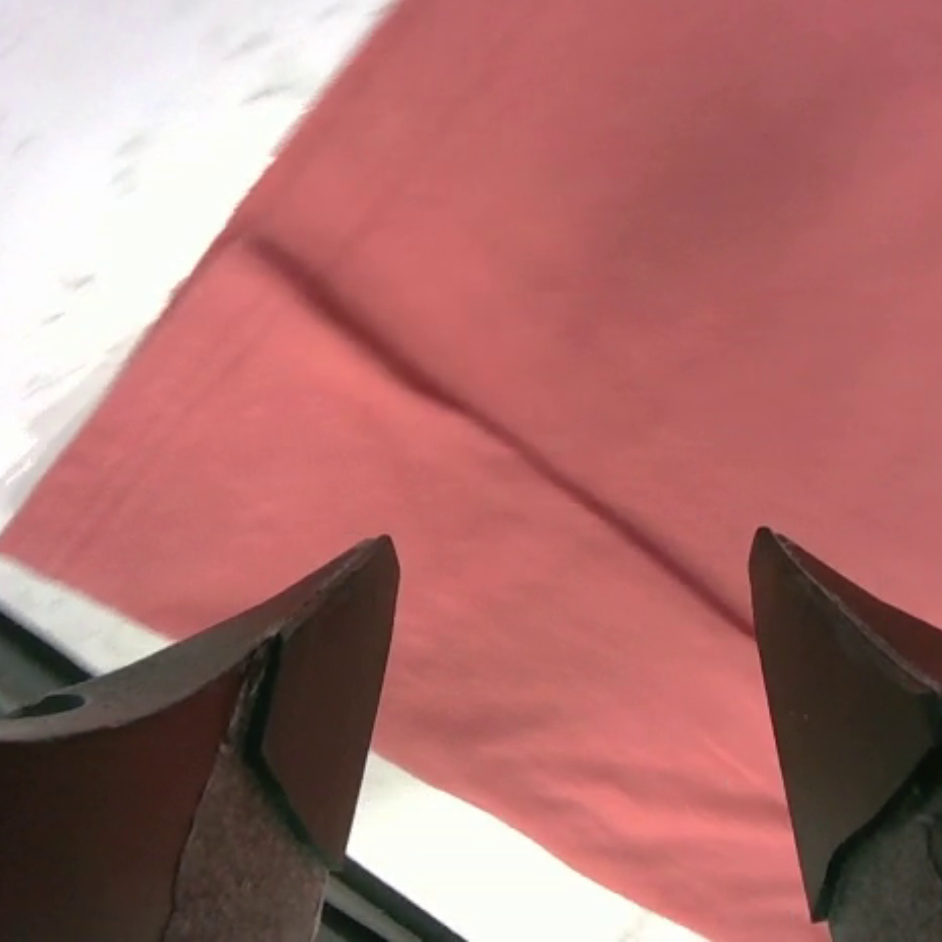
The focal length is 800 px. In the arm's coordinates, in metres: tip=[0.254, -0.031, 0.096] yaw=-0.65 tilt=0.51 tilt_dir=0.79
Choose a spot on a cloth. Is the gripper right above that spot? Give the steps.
Cloth: pixel (636, 266)
Spot straight below the gripper: (550, 408)
Gap right in the image ≈ 0.025 m
Gap up in the image ≈ 0.040 m
Image right, in the arm's axes = (cos(yaw), sin(yaw)) = (cos(-0.65), sin(-0.65)) = (0.796, -0.605)
Image up, in the arm's axes = (-sin(yaw), cos(yaw)) = (0.605, 0.796)
Move = gap right × image right + gap up × image up = 0.025 × (0.796, -0.605) + 0.040 × (0.605, 0.796) = (0.044, 0.017) m
Target = tip + move = (0.254, -0.031) + (0.044, 0.017) = (0.298, -0.014) m
Distance to move = √(0.044² + 0.017²) = 0.047 m
Lined up (within 0.02 m)? 0.047 ≥ 0.02, so no
